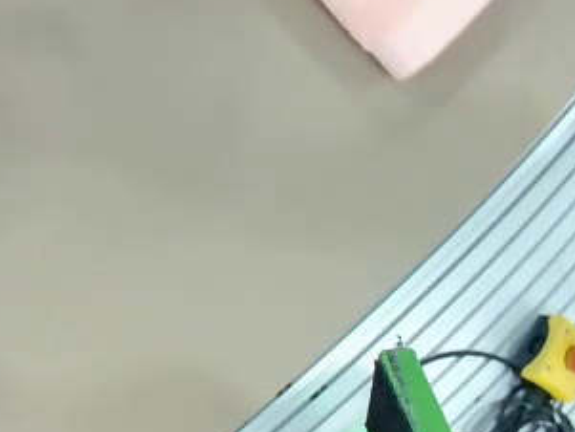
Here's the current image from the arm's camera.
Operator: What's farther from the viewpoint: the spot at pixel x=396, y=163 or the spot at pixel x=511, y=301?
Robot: spot at pixel x=511, y=301
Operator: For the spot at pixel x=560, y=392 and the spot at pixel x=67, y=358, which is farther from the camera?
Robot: spot at pixel x=560, y=392
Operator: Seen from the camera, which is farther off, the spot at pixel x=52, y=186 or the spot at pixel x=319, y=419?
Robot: spot at pixel x=319, y=419
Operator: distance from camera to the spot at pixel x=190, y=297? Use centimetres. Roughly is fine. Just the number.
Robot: 58
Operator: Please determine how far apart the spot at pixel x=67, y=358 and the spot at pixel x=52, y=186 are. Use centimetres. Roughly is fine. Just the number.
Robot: 15
